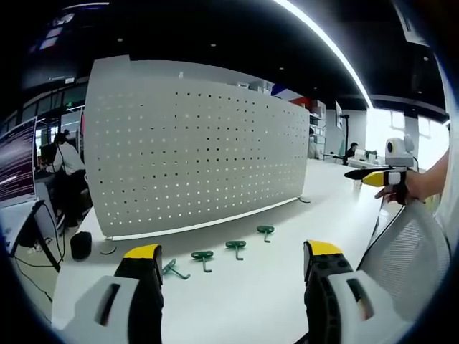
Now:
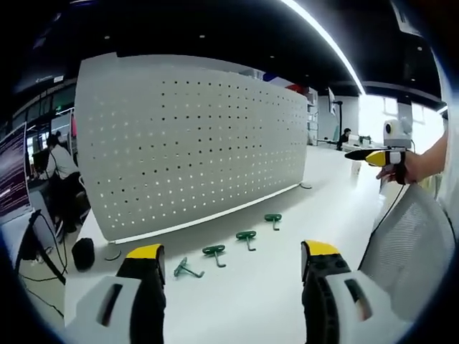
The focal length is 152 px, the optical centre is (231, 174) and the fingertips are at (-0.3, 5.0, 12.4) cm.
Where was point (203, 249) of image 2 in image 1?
[192, 254]
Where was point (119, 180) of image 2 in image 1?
[120, 182]
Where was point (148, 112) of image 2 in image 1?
[155, 119]
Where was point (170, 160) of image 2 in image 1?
[169, 166]
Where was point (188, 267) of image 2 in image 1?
[176, 268]
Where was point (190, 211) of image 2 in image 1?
[185, 216]
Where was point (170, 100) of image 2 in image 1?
[176, 110]
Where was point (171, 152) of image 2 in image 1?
[171, 159]
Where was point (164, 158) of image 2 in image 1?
[164, 164]
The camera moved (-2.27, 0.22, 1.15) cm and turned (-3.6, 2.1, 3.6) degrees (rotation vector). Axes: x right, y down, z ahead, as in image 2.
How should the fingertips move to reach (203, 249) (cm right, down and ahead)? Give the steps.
In image 1: (192, 254)
Lens distortion: too large to triangulate
Depth by eye ≈ 25.9 cm
Right of the camera ≈ -5.4 cm
Down from the camera ≈ 14.2 cm
Offset = (right, down, depth) − fingertips = (-5.4, 14.2, 25.9) − (-0.3, 5.0, 12.4) = (-5.1, 9.2, 13.5) cm
Is that point where the fingertips would close? no
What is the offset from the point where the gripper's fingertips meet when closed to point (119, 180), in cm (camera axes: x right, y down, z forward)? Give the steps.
In image 1: (120, 182)
Lens distortion: too large to triangulate
Depth by eye ≈ 24.2 cm
Right of the camera ≈ -22.4 cm
Down from the camera ≈ 1.2 cm
Offset = (right, down, depth) − fingertips = (-22.4, 1.2, 24.2) − (-0.3, 5.0, 12.4) = (-22.1, -3.8, 11.8) cm
Is that point where the fingertips would close? no
